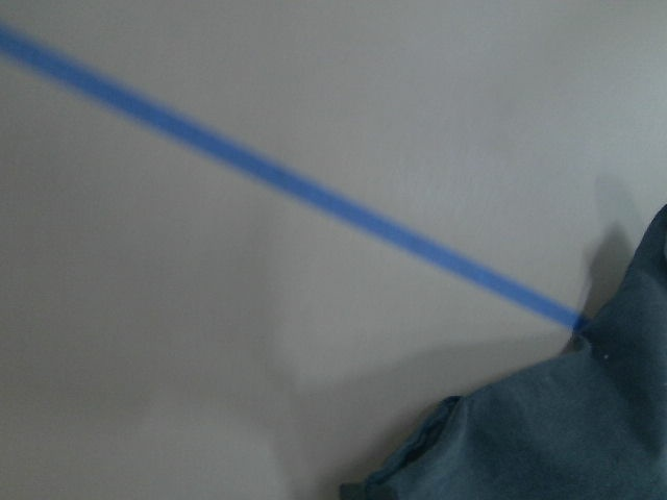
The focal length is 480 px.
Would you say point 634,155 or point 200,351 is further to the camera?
point 634,155

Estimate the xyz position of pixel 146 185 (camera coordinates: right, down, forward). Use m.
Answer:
(-0.077, -0.028, 0.199)

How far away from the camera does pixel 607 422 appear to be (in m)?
0.239

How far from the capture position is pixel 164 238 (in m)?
0.198

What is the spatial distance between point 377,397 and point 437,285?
0.061m

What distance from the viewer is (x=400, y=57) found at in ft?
0.838

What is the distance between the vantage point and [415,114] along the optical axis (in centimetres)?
25.2

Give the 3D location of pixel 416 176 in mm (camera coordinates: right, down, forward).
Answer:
(41, -38, 244)

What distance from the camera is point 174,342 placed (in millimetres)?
192

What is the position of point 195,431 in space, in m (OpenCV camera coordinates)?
(-0.054, 0.070, 0.189)

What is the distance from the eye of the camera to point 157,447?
184 mm

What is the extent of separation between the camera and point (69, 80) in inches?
7.74

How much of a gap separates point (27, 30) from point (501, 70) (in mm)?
236

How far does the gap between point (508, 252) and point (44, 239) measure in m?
0.213

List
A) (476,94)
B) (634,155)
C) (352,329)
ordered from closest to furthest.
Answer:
(352,329) → (476,94) → (634,155)

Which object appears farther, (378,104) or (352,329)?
(378,104)

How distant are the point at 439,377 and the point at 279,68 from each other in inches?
6.48

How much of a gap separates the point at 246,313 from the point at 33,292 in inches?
3.11

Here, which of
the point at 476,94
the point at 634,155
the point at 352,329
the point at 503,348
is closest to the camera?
the point at 352,329

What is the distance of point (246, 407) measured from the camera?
19.6 centimetres

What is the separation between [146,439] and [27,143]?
0.402ft

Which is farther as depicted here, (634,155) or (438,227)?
(634,155)

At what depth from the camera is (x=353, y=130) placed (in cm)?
23.7
